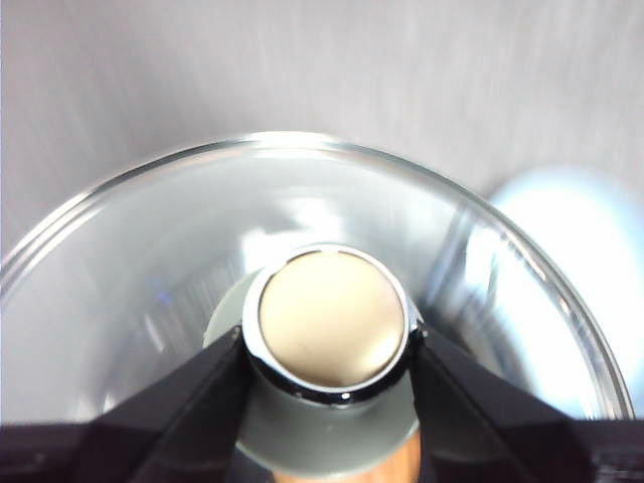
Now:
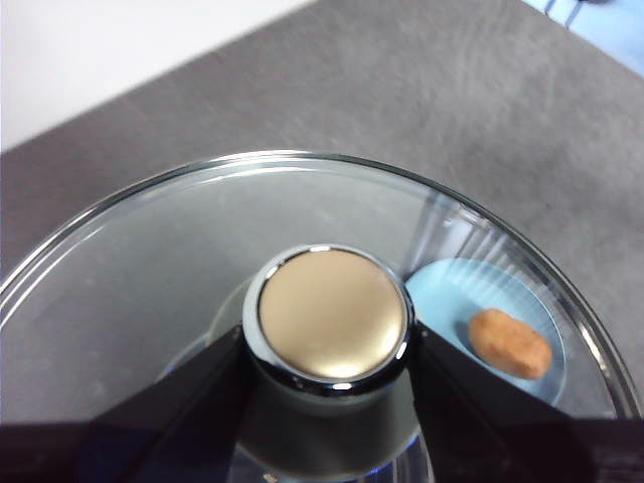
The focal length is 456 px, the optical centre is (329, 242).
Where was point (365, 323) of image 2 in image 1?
moved
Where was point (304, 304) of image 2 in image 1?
moved
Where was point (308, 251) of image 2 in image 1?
moved
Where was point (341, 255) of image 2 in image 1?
moved
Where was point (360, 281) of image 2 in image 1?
moved
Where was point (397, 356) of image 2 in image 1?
moved
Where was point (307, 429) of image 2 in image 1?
moved
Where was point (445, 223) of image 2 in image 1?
moved
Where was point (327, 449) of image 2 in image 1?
moved
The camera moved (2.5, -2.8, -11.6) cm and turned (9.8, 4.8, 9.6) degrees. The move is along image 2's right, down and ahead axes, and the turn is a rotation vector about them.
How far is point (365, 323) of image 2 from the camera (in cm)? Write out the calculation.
Same point in image 1: it moved, so can't triangulate
Depth ≈ 10.2 cm
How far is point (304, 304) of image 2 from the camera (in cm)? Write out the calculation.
Same point in image 1: it moved, so can't triangulate
Depth ≈ 10.5 cm
